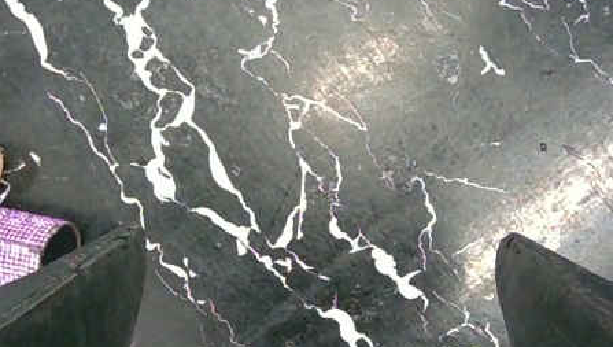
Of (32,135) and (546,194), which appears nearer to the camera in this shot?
(546,194)

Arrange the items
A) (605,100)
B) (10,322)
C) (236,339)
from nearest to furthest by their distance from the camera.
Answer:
(10,322) < (605,100) < (236,339)

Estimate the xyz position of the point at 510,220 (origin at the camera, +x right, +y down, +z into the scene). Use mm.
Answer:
(91, 21, 262)

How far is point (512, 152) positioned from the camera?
26.2cm

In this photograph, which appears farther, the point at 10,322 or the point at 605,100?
the point at 605,100

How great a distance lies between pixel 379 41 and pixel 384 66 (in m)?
0.01

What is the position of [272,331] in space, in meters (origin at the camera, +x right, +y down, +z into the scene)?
(-0.016, 0.073, 0.276)

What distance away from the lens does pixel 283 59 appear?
0.902ft

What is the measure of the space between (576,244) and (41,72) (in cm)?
26.3

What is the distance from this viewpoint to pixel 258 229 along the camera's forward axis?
0.28 metres

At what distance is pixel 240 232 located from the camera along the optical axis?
27.8 cm

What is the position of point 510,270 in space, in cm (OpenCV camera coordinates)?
(4.8, 2.3, 13.7)

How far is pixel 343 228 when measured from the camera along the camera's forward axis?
10.69 inches

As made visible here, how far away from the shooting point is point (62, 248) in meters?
0.28

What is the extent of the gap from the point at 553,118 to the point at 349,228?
104 millimetres

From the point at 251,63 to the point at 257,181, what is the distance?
0.06m

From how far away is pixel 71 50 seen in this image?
11.35 inches

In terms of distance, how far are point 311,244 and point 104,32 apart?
14.1cm

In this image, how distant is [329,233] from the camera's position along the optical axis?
10.72 inches

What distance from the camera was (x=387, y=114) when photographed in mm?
269

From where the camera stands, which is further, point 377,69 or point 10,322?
point 377,69

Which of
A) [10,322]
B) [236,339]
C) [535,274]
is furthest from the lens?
[236,339]
